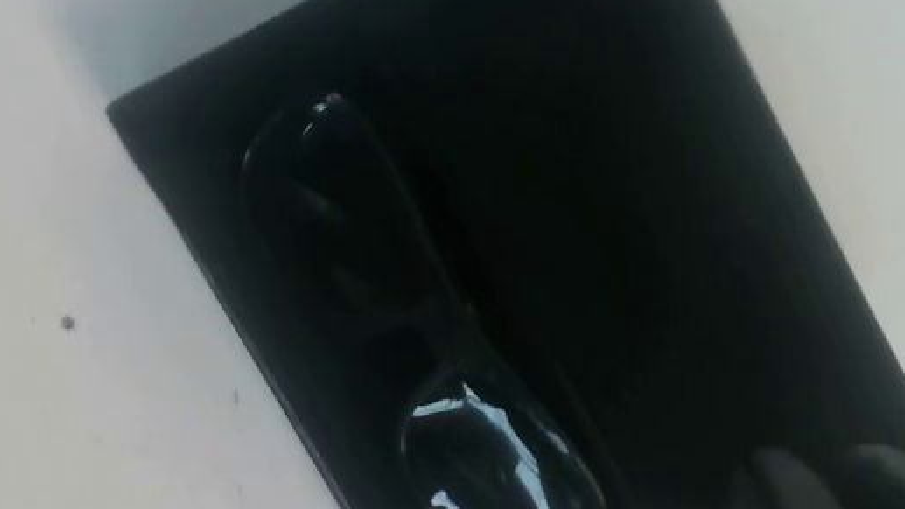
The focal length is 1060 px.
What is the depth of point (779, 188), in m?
0.243
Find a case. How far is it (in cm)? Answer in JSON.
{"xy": [624, 195], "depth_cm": 24.9}
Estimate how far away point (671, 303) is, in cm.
25.2
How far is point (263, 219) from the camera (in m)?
0.250
